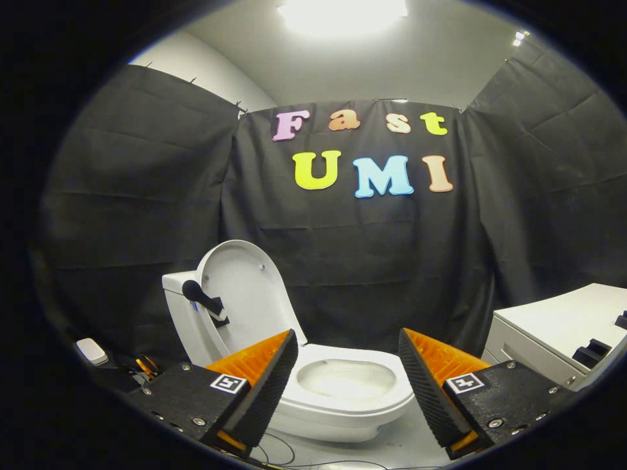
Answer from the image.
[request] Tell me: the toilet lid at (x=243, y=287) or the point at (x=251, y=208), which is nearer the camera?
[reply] The toilet lid at (x=243, y=287).
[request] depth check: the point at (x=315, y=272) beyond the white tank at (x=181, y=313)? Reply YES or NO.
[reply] YES.
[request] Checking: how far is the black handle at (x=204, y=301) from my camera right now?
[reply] 0.38 m.
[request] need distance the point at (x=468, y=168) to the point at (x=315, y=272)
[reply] 1.32 m.
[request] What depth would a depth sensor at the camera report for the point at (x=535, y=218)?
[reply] 0.61 m.
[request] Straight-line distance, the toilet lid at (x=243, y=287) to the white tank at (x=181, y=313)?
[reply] 0.22 m.
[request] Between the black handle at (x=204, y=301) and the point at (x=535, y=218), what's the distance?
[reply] 1.33 m.
